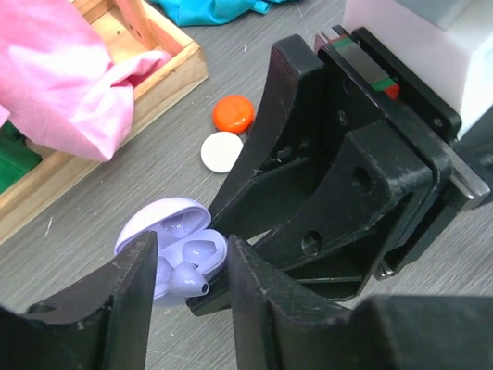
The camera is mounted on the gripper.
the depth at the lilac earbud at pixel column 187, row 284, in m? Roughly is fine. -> 0.15
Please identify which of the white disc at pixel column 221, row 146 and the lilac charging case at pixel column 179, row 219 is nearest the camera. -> lilac charging case
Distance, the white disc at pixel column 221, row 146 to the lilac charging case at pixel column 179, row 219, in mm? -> 260
